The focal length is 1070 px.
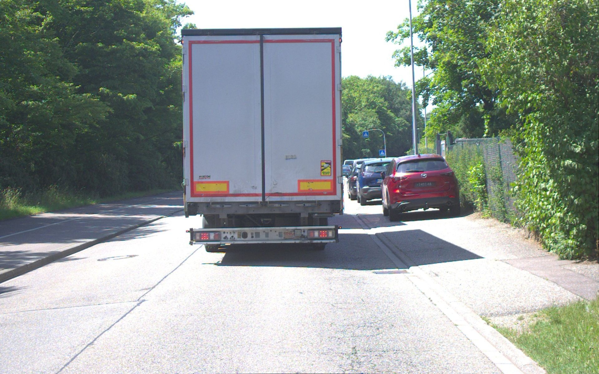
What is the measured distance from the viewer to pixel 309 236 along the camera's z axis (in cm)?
1694

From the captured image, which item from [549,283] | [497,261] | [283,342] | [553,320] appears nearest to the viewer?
[283,342]

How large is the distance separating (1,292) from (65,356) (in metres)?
7.47

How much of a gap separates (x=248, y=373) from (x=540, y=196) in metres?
10.3

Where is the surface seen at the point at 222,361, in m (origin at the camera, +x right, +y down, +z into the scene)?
(-0.58, 1.39, 8.39)

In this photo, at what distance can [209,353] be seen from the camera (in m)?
8.79

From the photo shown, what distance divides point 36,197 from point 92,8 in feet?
35.8

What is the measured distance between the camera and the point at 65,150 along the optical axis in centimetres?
5213

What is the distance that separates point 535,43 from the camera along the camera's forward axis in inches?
591

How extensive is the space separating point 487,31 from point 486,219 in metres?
8.19

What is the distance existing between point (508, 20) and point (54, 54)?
89.0 feet

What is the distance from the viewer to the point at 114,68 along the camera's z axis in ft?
171

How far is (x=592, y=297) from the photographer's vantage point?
11.7m

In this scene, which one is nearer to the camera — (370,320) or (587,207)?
(370,320)

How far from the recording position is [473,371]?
814 cm

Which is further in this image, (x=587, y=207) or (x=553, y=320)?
(x=587, y=207)

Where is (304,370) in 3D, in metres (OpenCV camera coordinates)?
(0.06, 1.40, 8.06)

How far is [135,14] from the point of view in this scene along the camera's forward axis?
50997 mm

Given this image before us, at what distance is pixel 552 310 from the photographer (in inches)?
428

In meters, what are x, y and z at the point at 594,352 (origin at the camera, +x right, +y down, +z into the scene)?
(2.24, 1.27, 8.05)

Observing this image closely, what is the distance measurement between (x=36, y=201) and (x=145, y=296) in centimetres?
2865

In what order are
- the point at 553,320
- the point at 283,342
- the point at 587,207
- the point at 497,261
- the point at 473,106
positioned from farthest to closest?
the point at 473,106 > the point at 497,261 > the point at 587,207 > the point at 553,320 > the point at 283,342

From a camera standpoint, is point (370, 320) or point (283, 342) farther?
point (370, 320)
